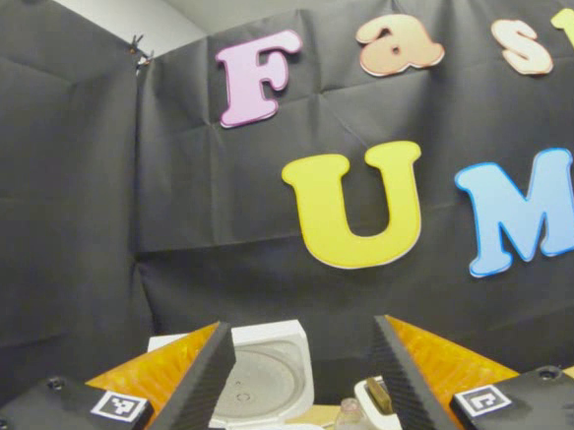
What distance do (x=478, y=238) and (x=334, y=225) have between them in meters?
0.36

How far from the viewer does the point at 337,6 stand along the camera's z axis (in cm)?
79.4

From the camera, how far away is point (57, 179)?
0.69 metres

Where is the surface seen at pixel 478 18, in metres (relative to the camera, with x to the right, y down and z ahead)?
(0.587, -0.669, 0.645)

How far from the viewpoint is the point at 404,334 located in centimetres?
12.8

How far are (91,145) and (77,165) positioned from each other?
0.10 metres

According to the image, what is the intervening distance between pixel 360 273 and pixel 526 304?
466 millimetres

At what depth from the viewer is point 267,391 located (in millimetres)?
474

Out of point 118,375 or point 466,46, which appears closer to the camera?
point 118,375

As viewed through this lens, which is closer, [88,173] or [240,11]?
[88,173]

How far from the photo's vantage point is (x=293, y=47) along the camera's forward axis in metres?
0.84

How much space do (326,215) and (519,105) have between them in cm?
63.2

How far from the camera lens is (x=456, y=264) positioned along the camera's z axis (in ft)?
2.22

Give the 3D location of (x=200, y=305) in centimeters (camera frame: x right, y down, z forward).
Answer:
(-25.7, 31.0, 87.8)

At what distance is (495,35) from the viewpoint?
0.63 m

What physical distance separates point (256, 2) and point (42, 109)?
2.22 m

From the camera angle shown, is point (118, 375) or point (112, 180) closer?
point (118, 375)

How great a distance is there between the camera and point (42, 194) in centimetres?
63.9

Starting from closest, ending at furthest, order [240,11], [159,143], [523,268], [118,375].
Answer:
[118,375] < [523,268] < [159,143] < [240,11]

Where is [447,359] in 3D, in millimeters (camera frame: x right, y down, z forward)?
(61, 66, 99)

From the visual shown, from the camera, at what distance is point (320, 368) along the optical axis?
0.77 m

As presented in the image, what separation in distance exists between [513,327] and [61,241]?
3.965ft

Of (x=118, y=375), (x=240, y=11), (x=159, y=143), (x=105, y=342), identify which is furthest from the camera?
(x=240, y=11)
